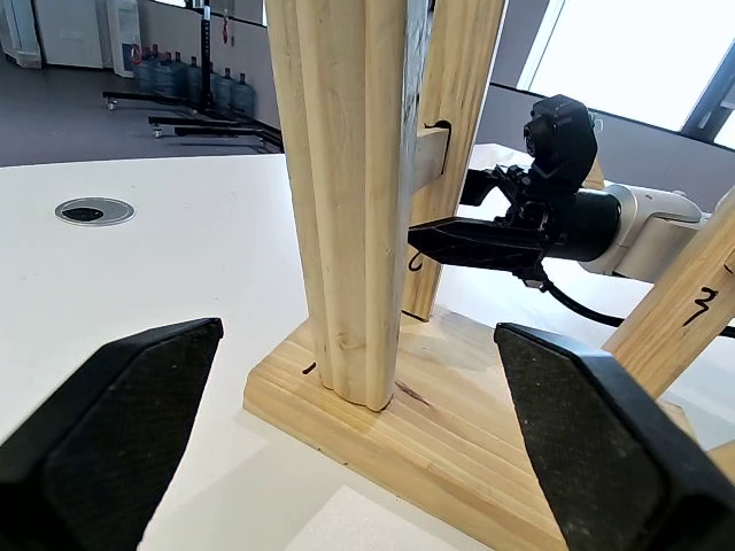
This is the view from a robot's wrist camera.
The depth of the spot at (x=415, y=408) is 7 inches.
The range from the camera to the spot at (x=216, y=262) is 11 inches.
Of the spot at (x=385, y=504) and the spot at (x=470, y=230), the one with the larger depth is the spot at (x=470, y=230).
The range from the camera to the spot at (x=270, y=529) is 6 inches.
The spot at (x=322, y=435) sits 7 inches from the camera.
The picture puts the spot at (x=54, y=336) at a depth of 8 inches.
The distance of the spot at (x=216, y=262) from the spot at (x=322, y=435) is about 7 inches.
